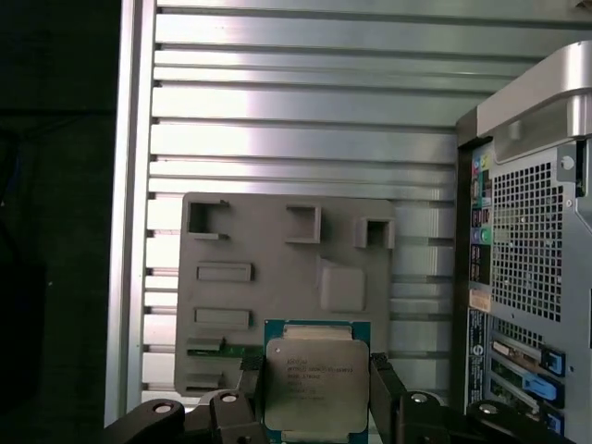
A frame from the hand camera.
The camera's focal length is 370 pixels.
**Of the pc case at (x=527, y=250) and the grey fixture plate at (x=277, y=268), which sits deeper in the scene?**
The grey fixture plate.

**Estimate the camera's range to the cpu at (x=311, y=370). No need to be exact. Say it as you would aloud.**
Fifteen centimetres.

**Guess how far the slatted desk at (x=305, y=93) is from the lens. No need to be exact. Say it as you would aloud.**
Thirty-nine centimetres.

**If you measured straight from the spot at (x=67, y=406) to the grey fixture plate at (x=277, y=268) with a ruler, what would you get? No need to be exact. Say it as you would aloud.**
One hundred twenty-two centimetres.

